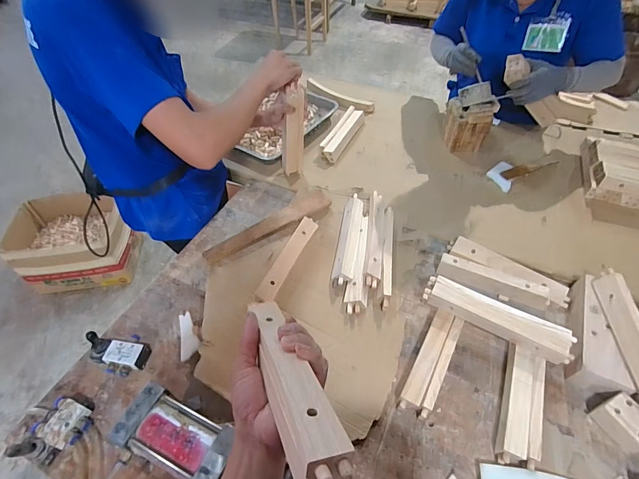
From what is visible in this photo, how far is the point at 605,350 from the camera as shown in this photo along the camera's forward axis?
662mm

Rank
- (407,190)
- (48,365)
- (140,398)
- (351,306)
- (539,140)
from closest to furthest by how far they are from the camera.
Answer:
(140,398) < (351,306) < (407,190) < (539,140) < (48,365)

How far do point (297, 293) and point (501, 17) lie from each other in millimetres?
1054

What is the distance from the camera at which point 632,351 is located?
2.063 feet

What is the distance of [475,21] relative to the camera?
45.53 inches

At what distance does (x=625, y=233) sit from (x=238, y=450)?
3.542ft

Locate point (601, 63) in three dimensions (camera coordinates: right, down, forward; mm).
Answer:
(841, -524, 1062)

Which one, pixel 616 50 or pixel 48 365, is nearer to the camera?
pixel 616 50

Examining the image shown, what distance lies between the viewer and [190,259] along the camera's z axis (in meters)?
0.864

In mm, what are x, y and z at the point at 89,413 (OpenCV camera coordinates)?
(-407, 308, 628)

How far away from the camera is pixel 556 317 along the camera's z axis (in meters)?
0.762

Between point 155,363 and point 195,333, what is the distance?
89 millimetres

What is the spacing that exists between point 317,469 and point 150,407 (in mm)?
402

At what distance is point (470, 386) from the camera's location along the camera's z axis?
66.7cm

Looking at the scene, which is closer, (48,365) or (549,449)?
(549,449)

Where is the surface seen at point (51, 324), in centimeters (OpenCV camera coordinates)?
(-121.8, 38.5, 161.9)

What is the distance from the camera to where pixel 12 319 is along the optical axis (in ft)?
5.462

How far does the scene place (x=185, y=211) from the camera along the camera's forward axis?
899 mm

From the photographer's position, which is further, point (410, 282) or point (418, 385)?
point (410, 282)

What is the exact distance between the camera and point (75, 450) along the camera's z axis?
0.598m

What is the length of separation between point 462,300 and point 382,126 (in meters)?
0.756

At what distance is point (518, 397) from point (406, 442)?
0.207 meters

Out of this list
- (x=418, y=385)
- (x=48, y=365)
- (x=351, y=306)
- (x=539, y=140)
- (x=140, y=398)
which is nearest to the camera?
(x=140, y=398)
